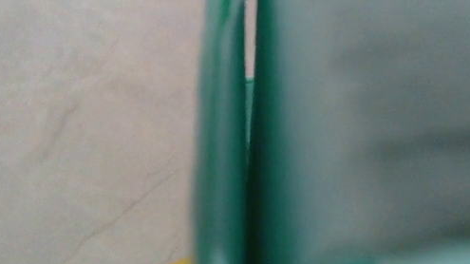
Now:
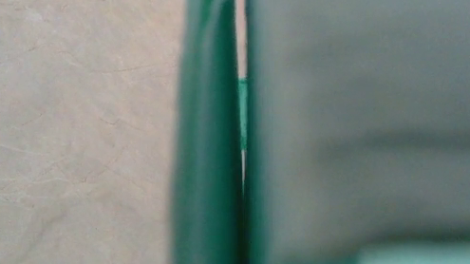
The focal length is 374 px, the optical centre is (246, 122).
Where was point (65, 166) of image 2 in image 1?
[64, 67]
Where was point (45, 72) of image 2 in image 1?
out of view
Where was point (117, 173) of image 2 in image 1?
[117, 63]
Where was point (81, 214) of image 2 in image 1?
[93, 102]
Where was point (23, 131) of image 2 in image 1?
[11, 47]
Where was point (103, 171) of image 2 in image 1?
[102, 64]
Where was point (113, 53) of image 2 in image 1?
out of view
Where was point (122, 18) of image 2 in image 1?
out of view
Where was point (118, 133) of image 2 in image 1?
[105, 30]
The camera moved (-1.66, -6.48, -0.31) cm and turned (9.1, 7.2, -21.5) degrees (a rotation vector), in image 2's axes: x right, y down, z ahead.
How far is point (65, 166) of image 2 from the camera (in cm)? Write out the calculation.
Same point in image 1: (64, 67)
Lens distortion: small
With the camera's turn undone = (64, 67) rotated by (-9.1, -7.2, 21.5) degrees = (33, 50)
Parallax in y = 50 - 166 = -116 px
Pixels from centre = 50 - 122 = -72 px
Depth = (focal length * move down - pixels from centre * move ahead) / parallax = (374 * (-6.48) - (-72) * (-0.31)) / (-116) = (-2423.52 - 22.32) / (-116) = -2445.84 / (-116) = 21.1 cm
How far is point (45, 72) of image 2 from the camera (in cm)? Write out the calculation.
Same point in image 1: out of view, so can't triangulate
Depth by eye: about 22.5 cm
